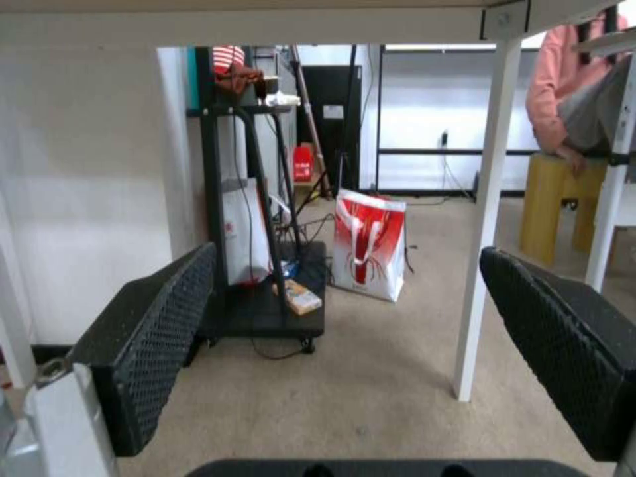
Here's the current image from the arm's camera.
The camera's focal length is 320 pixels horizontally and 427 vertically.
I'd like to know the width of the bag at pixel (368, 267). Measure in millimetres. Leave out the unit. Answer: 281
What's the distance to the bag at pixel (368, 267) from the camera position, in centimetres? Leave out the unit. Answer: 129.0
